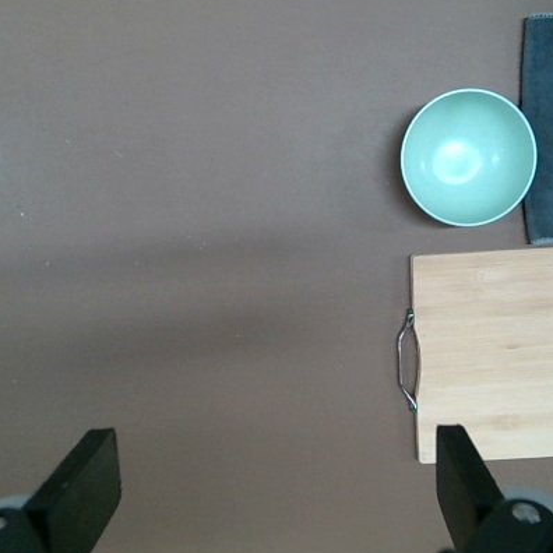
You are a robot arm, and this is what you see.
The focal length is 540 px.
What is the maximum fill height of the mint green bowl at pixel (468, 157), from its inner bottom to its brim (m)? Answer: 0.04
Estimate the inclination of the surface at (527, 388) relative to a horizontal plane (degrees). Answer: 0
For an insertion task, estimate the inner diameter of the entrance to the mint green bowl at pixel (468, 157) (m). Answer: 0.12
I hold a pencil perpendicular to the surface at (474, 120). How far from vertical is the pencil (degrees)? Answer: 33
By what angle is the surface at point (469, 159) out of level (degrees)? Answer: 9
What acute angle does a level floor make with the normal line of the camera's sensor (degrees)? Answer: 79
